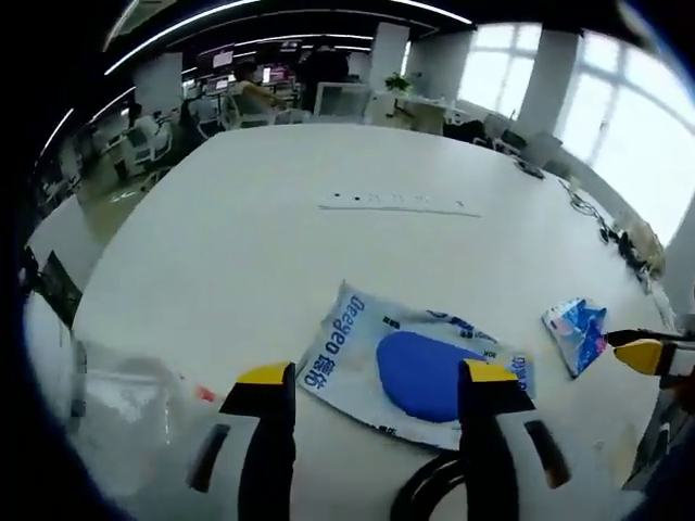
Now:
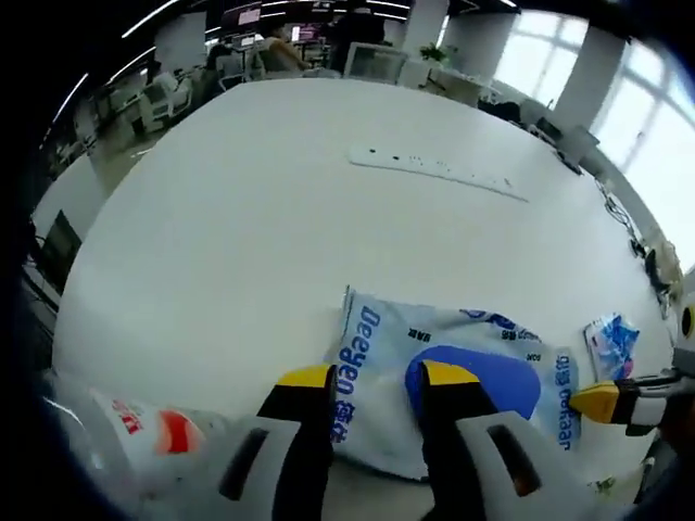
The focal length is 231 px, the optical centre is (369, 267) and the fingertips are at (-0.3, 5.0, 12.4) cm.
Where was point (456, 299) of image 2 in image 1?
[422, 303]
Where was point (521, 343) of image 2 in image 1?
[478, 341]
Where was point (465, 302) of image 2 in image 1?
[429, 306]
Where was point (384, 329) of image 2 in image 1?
[366, 313]
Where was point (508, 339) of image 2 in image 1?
[466, 337]
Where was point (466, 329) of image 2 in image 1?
[431, 325]
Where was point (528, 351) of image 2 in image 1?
[484, 348]
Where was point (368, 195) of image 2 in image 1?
[338, 233]
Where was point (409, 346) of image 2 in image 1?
[382, 329]
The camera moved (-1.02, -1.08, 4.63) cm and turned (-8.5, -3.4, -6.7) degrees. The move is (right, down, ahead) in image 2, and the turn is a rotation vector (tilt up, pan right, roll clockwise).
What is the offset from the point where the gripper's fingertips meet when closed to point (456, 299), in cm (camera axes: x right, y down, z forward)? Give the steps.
Same point in image 1: (422, 303)
Lens distortion: too large to triangulate
Depth: about 18.2 cm
Right of the camera: about 7.3 cm
Down from the camera: about 2.6 cm
From the fingertips = (right, down, depth) - fingertips = (7.3, 2.6, 18.2) - (-0.3, 5.0, 12.4) = (7.6, -2.4, 5.8) cm
Between the fingers? no
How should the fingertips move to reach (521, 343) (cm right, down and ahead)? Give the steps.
Same point in image 1: (478, 341)
Lens distortion: too large to triangulate
Depth: about 15.4 cm
Right of the camera: about 12.7 cm
Down from the camera: about 6.3 cm
From the fingertips = (right, down, depth) - fingertips = (12.7, 6.3, 15.4) - (-0.3, 5.0, 12.4) = (13.0, 1.3, 3.0) cm
Between the fingers? no
